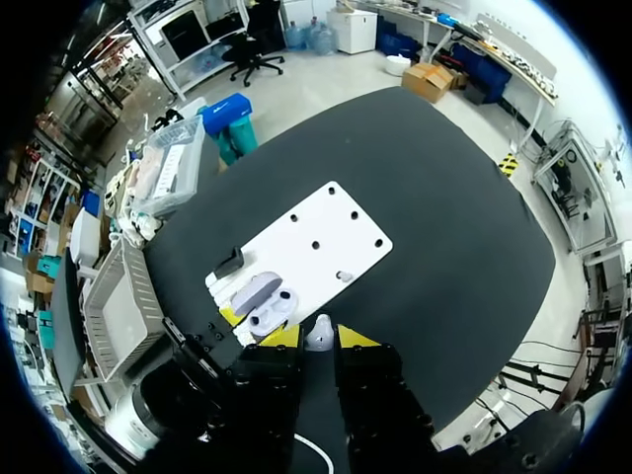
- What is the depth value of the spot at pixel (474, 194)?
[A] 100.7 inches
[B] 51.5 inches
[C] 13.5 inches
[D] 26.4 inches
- C
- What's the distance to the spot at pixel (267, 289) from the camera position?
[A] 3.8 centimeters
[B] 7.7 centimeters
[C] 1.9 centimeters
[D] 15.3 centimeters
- D
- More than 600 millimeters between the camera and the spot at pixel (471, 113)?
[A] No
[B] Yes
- B
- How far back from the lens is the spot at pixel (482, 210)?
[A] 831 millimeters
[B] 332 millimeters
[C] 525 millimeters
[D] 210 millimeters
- B
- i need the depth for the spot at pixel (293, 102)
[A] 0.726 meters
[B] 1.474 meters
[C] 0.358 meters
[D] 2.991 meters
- B
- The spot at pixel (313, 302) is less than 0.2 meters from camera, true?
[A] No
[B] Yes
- A
